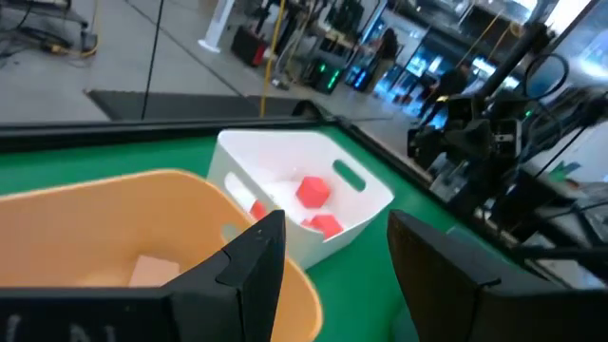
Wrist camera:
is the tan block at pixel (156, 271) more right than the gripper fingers Nope
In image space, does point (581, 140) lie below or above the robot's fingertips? Above
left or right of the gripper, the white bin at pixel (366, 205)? Right
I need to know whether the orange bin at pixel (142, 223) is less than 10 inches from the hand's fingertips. Yep
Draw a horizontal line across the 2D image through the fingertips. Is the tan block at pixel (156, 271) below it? Yep
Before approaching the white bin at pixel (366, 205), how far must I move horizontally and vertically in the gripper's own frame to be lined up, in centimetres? Right 6.6 centimetres / down 11.9 centimetres
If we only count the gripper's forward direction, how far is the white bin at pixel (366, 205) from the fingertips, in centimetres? 26.3 centimetres
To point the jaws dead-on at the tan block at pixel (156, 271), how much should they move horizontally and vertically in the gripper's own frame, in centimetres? Left 12.2 centimetres / down 9.1 centimetres
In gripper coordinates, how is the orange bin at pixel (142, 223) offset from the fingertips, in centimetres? Left 12.9 centimetres / down 5.4 centimetres / forward 9.9 centimetres
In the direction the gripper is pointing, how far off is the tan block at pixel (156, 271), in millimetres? 92 millimetres
